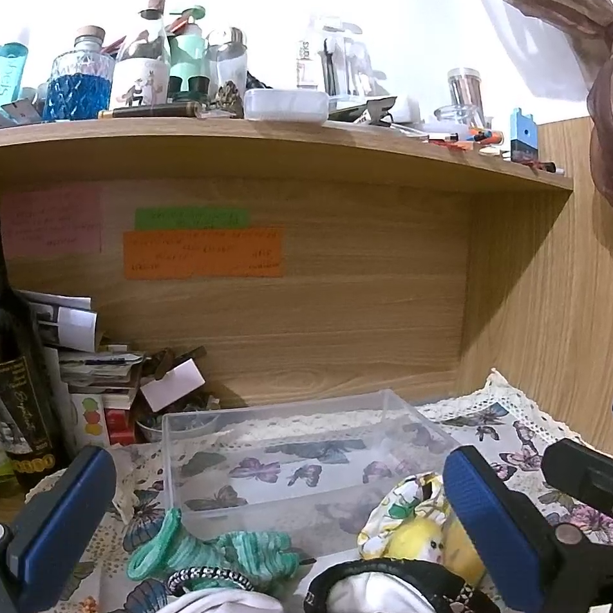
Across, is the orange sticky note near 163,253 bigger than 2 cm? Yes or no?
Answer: Yes
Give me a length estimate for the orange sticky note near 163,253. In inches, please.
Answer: 8.2 in end to end.
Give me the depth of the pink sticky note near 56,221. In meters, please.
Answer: I'd say 0.433 m.
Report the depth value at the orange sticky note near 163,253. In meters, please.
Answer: I'd say 0.484 m.
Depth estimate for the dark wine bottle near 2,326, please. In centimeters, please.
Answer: The camera is 28.5 cm from the dark wine bottle near 2,326.
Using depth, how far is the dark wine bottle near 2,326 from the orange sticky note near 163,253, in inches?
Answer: It's about 9.5 in.
